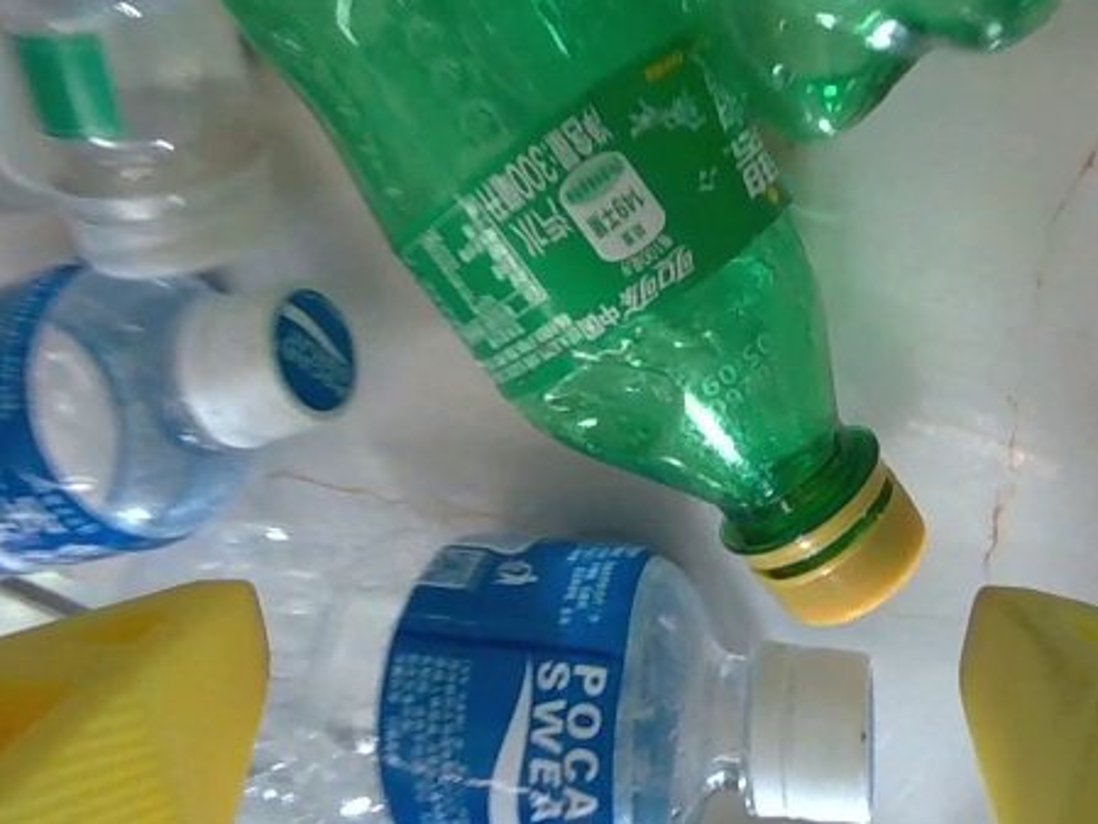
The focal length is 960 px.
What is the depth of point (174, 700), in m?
0.08
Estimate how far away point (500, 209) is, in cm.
13.4
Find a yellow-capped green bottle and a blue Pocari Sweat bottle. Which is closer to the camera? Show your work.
Yellow-capped green bottle: pixel (553, 155), depth ≈ 13.1 cm
Blue Pocari Sweat bottle: pixel (77, 412), depth ≈ 18.0 cm
Depths: 13.1 < 18.0
Closer to the camera: yellow-capped green bottle
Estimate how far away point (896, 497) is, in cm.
16.3
